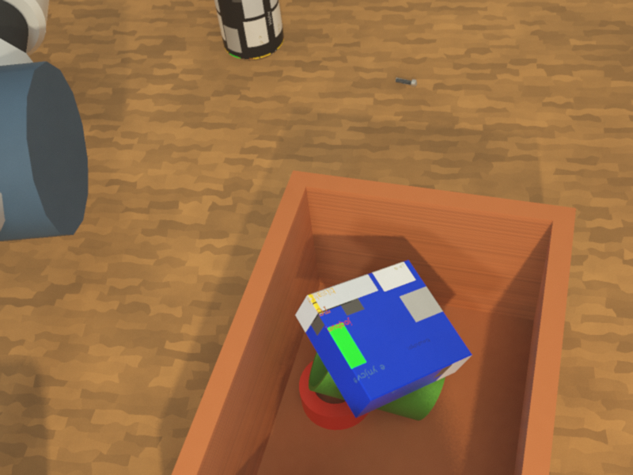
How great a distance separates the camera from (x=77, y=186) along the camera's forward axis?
0.520 m

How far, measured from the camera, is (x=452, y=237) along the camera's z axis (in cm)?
59.8

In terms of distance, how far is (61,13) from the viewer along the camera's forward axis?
983 millimetres

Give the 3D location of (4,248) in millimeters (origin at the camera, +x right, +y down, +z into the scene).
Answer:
(-280, 10, 748)

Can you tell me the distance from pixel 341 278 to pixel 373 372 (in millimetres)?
181

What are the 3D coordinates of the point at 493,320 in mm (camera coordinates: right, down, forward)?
(138, 64, 649)

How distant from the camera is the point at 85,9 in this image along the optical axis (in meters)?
0.984

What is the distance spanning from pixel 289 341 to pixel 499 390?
158mm

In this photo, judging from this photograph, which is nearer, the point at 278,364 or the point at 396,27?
the point at 278,364

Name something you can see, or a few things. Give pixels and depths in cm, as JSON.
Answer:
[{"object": "box", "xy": [381, 336], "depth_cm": 51.5}]

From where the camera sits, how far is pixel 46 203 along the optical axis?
1.524 ft

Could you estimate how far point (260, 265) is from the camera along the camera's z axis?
0.554 m

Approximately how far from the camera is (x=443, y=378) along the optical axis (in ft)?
1.844

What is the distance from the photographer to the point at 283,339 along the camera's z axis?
60.0cm

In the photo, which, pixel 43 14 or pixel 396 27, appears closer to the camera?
pixel 43 14

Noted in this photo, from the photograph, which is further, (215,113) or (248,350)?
(215,113)

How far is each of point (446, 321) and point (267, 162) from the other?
12.15 inches

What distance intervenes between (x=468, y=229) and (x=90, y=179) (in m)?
0.388
